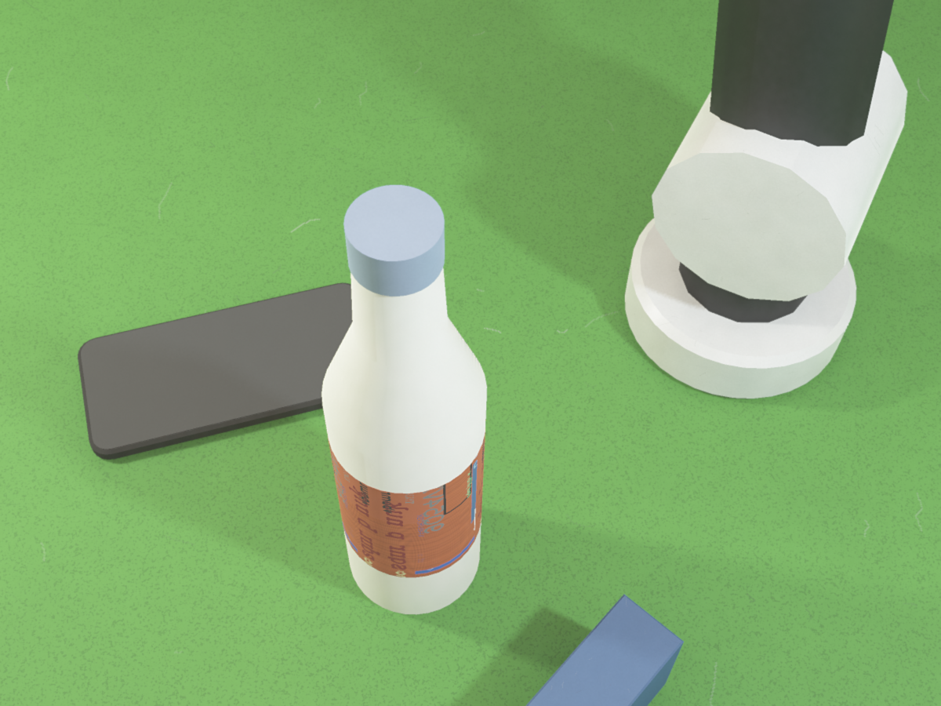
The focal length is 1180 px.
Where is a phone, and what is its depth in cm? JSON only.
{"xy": [211, 371], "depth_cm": 59.0}
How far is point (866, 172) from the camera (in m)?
0.50
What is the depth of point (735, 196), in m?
0.49
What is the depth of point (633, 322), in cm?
60.5
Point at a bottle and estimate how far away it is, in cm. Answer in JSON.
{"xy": [405, 411], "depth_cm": 40.0}
